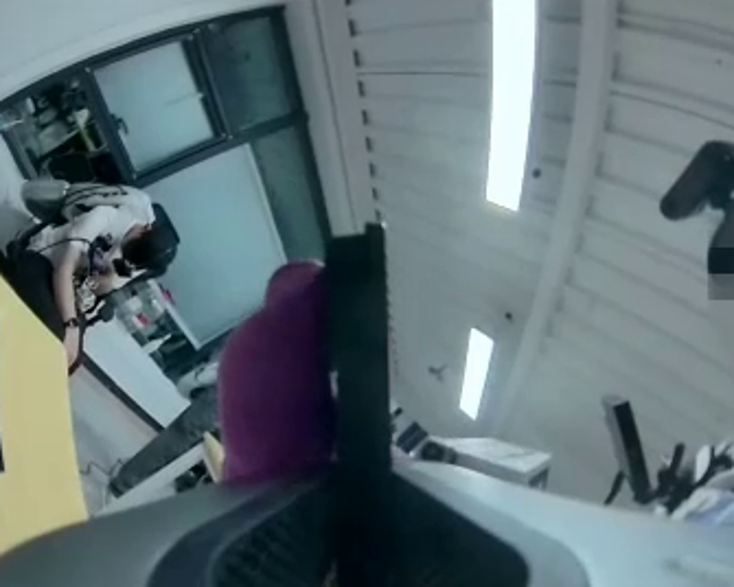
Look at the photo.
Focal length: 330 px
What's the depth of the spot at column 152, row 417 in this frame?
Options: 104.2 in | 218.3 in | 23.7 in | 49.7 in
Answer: 104.2 in
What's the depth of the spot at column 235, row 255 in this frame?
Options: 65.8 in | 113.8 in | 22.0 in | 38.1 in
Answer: 113.8 in
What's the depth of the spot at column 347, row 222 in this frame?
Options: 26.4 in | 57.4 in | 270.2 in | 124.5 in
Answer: 124.5 in
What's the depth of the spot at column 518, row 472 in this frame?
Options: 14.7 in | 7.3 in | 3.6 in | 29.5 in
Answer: 7.3 in
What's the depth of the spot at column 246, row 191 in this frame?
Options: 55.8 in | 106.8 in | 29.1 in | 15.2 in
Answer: 106.8 in
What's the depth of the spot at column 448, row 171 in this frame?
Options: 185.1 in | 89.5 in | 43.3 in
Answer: 89.5 in
